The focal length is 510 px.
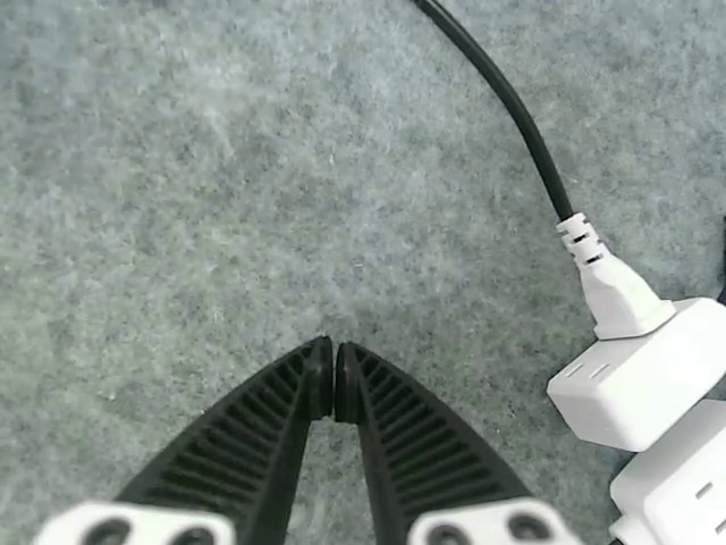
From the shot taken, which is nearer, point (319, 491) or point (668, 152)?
point (319, 491)

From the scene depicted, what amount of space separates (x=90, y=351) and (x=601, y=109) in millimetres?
176

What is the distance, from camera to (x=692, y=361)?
141 mm

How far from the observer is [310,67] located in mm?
156

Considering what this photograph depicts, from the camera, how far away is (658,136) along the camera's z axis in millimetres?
180

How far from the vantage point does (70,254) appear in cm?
13.7

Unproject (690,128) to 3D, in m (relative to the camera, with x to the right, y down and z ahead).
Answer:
(0.113, -0.052, 0.183)

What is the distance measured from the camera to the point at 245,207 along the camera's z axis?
148 mm

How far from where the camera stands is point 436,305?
158 mm

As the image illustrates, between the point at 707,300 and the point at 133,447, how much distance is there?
16.4cm

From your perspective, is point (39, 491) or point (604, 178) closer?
point (39, 491)

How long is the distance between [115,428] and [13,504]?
0.099 feet

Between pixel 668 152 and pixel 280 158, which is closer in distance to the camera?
pixel 280 158

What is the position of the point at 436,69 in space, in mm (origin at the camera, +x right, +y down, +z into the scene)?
(20, -65, 165)

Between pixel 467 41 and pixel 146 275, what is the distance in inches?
4.83

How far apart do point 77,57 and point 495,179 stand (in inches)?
5.00

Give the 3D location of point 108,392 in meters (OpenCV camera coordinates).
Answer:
(-0.071, 0.032, 0.136)

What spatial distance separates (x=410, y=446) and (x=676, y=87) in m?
0.168

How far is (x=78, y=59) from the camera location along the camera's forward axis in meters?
0.142

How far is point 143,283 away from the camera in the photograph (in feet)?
0.461

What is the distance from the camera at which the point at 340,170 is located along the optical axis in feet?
0.509
